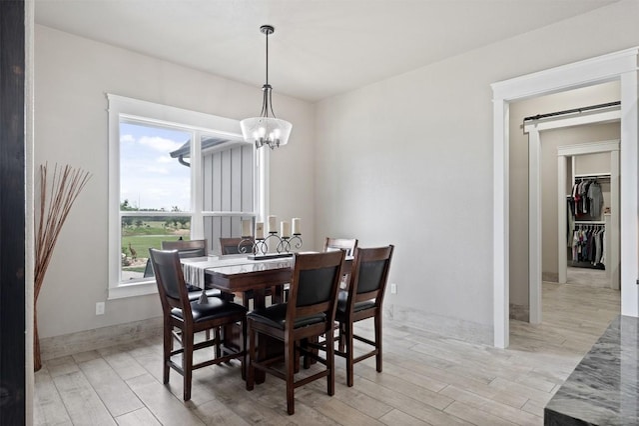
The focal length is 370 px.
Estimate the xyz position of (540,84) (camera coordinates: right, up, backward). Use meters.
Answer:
(2.04, 1.19, -3.39)

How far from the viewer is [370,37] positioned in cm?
356

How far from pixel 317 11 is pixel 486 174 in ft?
7.43

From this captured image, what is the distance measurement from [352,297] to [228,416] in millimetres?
1155

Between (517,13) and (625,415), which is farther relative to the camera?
(517,13)

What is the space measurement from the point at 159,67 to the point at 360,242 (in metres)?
3.19

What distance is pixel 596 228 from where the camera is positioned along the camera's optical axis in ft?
25.4

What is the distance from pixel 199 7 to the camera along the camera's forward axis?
3.00 meters

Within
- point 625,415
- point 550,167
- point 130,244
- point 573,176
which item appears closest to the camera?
point 625,415

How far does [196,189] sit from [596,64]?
13.5 feet

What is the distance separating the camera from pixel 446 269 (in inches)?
160

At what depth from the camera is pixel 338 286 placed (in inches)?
103

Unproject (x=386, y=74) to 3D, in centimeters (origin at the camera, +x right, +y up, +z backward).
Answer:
(83, 170, -451)

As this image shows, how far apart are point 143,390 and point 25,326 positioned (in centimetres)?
208

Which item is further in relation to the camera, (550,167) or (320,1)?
(550,167)

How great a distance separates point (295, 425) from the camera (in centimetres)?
224

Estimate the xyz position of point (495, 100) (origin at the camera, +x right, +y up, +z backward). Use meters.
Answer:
(1.76, 1.12, -3.67)

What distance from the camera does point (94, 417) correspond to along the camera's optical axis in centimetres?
233

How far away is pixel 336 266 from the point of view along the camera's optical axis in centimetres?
257

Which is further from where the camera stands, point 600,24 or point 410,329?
point 410,329

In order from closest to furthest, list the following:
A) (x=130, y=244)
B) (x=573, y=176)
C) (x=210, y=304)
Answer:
(x=210, y=304) < (x=130, y=244) < (x=573, y=176)

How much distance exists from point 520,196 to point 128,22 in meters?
4.54

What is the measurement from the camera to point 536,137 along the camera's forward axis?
175 inches
